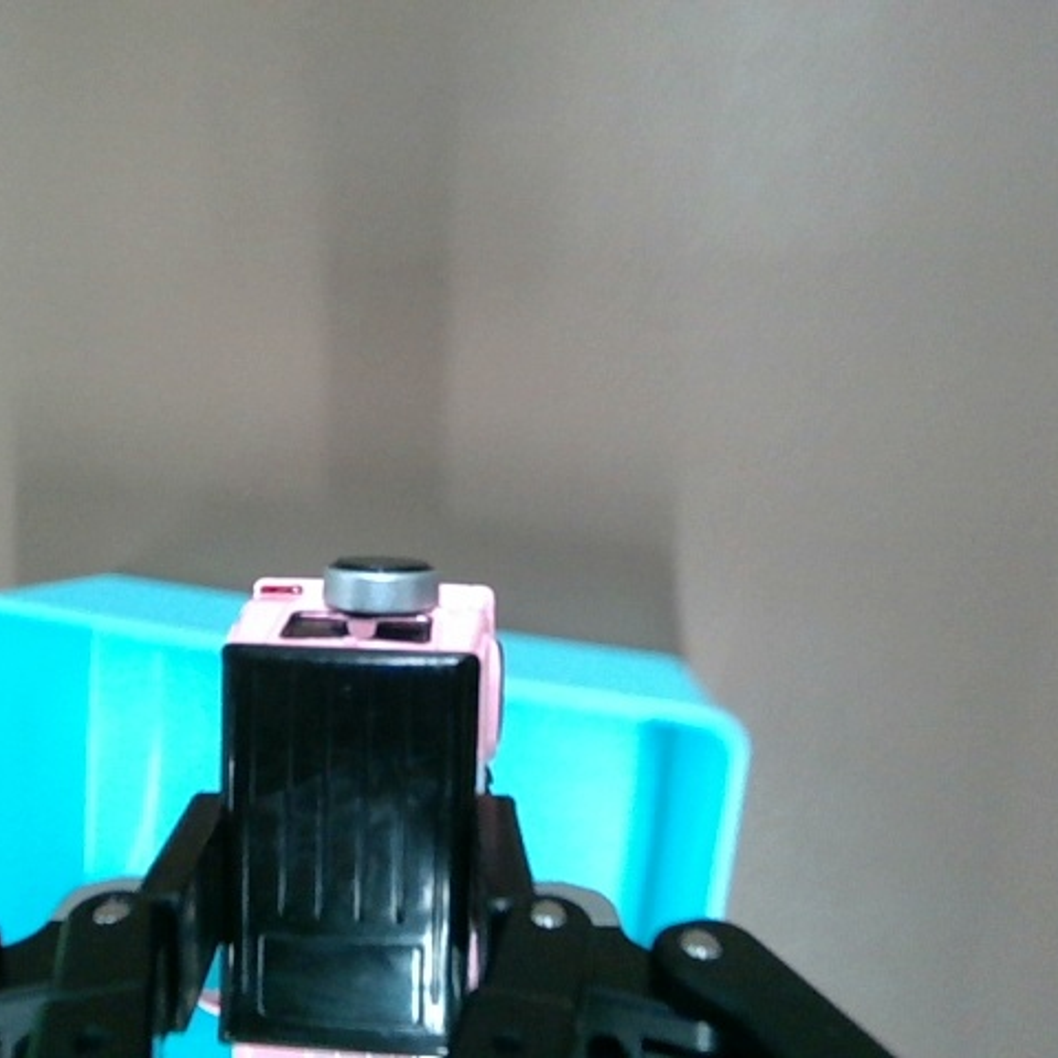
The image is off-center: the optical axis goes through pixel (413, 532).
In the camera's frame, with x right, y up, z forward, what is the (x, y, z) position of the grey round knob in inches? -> [-0.3, -0.4, 6.5]
